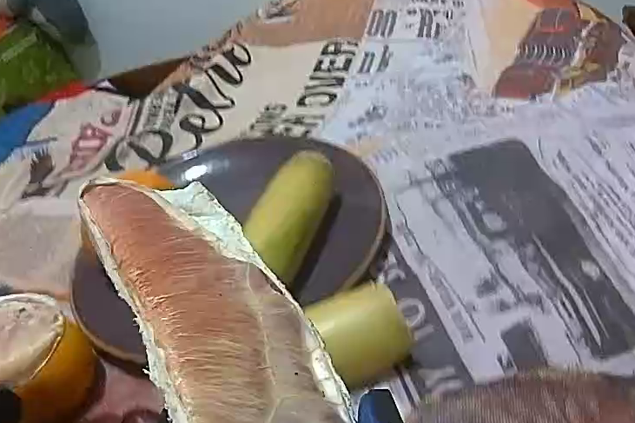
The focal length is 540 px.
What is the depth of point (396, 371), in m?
0.23
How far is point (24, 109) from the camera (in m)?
1.11
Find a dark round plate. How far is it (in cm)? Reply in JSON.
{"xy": [235, 170], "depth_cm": 36.1}
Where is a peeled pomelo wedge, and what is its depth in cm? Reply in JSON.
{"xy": [254, 394], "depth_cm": 10.1}
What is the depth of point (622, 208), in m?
0.27
